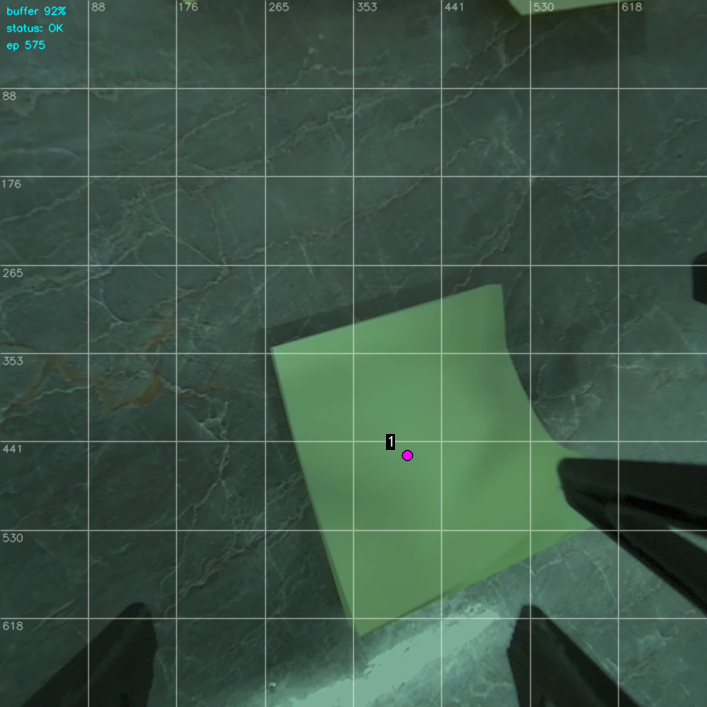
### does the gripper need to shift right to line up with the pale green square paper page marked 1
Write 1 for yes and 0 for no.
1

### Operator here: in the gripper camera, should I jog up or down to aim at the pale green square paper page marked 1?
up

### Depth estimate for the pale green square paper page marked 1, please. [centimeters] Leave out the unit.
13.0

